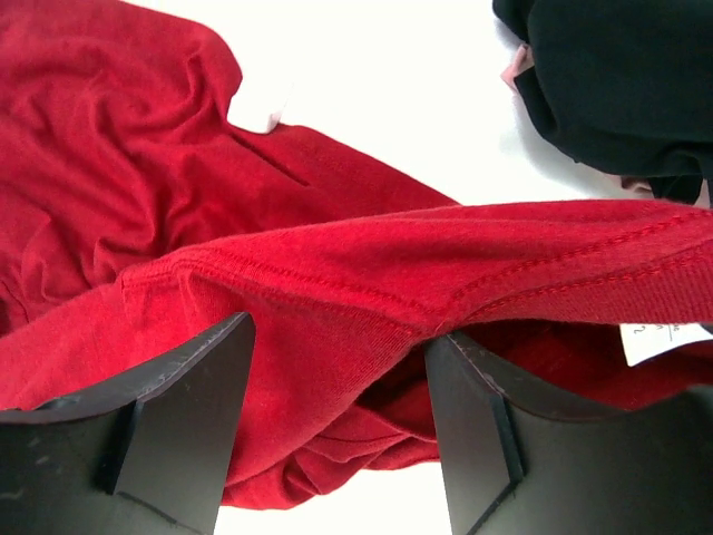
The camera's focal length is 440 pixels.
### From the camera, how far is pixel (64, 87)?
Estimated at 30.6 cm.

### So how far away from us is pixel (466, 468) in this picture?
The camera is 9.3 cm from pixel (466, 468).

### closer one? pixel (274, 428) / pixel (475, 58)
It's pixel (274, 428).

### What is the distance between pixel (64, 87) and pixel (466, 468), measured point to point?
Best guess: 35.9 cm.

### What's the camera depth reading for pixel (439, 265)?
12.0 cm from the camera.

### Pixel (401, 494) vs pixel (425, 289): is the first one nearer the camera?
No

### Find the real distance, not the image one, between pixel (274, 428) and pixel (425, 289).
Best guess: 10.2 cm.

